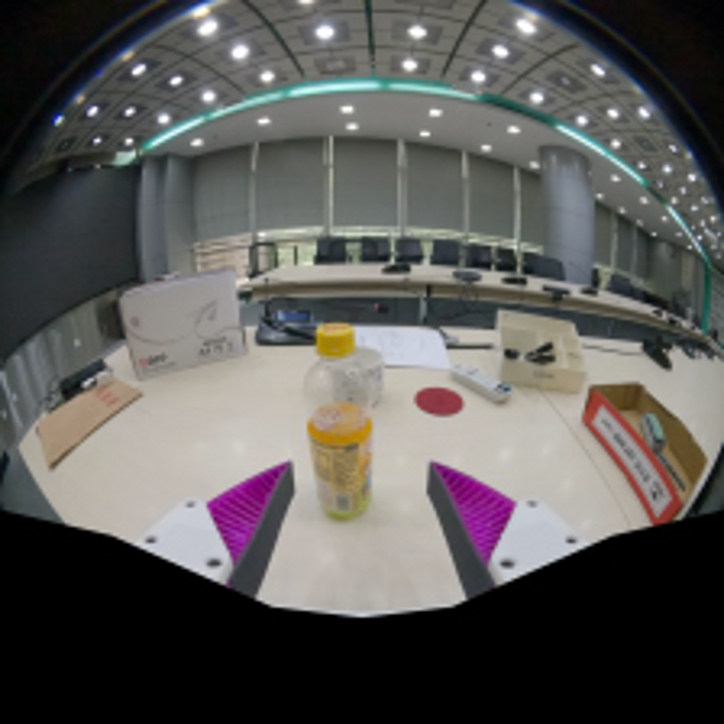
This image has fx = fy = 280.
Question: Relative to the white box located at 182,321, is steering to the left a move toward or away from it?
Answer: toward

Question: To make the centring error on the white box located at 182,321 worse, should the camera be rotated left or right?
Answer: right

